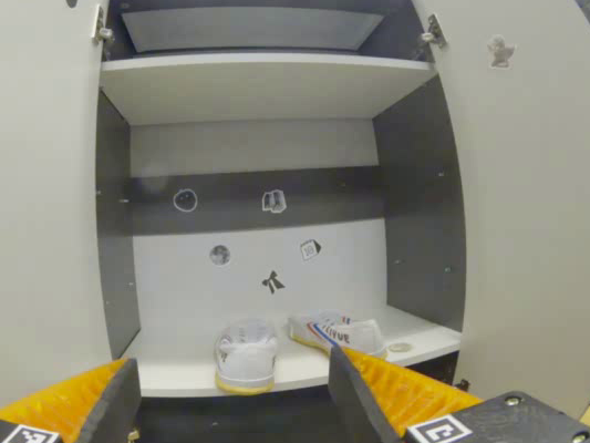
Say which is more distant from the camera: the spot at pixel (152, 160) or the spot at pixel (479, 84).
The spot at pixel (152, 160)

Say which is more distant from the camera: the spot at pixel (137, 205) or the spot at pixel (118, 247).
The spot at pixel (137, 205)

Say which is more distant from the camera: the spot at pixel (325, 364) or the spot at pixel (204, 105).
The spot at pixel (204, 105)

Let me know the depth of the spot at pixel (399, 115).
~0.673 metres

